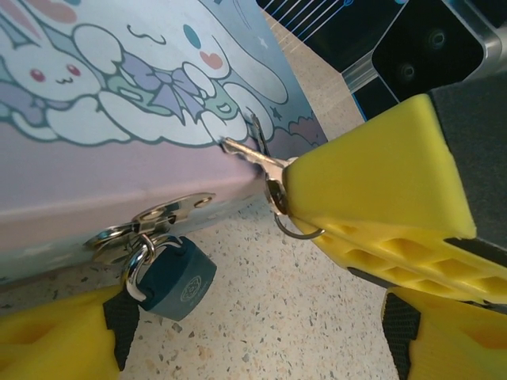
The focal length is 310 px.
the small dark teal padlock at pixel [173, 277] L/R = Left
